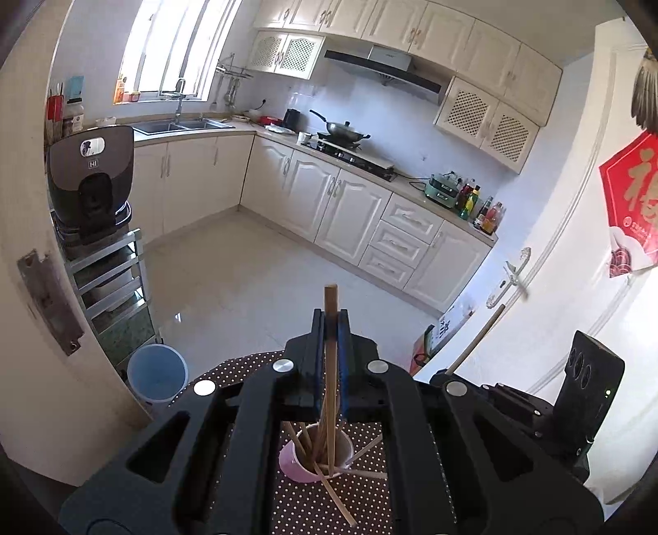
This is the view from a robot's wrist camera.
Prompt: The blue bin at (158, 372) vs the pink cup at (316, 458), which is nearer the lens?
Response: the pink cup

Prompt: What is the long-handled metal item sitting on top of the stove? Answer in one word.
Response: Pan

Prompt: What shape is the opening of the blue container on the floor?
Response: Round

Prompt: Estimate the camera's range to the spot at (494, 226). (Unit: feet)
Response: 5.0 feet

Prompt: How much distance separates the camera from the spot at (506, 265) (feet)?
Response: 2.1 feet

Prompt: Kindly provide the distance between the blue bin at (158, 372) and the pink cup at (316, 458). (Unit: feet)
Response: 2.8 feet

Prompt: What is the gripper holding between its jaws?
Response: A wooden stick

